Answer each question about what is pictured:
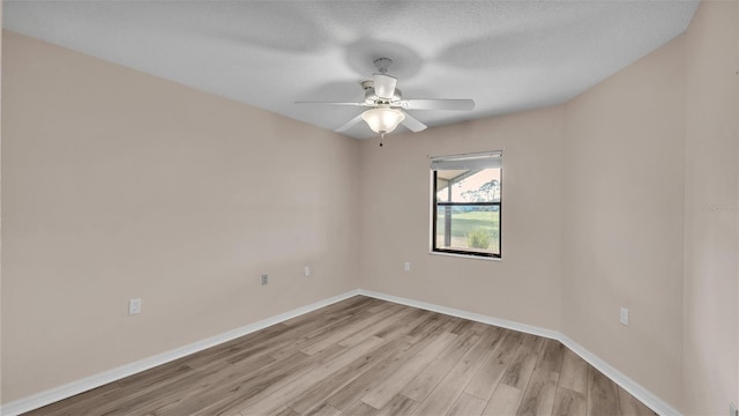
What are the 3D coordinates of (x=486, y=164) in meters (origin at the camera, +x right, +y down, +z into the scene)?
(1.33, -0.49, 3.76)

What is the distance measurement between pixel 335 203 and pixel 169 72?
2403 millimetres

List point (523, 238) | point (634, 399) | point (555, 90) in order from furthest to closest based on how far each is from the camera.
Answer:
point (523, 238) → point (555, 90) → point (634, 399)

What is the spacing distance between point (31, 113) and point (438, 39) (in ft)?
8.69

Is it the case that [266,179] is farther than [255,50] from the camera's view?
Yes

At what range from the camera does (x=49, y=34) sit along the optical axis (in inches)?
82.1

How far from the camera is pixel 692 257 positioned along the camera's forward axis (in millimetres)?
1949

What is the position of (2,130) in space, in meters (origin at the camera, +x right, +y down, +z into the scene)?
(-2.24, -0.48, 2.02)

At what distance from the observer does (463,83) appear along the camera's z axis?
2.77m

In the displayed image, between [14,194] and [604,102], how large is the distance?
4.24 meters

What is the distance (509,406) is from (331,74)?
270cm

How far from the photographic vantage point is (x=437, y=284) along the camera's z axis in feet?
13.6

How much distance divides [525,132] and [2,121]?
4146mm

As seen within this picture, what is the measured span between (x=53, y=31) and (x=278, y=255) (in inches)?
98.7

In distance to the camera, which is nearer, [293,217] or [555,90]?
[555,90]

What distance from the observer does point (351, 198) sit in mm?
4730

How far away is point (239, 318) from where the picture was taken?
130 inches

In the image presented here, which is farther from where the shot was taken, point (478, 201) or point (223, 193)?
point (478, 201)

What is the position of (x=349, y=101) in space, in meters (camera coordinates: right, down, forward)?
(-0.20, -1.03, 3.20)

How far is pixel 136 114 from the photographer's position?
258 centimetres

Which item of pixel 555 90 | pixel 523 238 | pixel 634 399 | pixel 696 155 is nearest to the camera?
pixel 696 155

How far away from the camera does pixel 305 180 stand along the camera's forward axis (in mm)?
4016

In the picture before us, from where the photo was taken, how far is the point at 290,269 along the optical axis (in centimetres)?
384
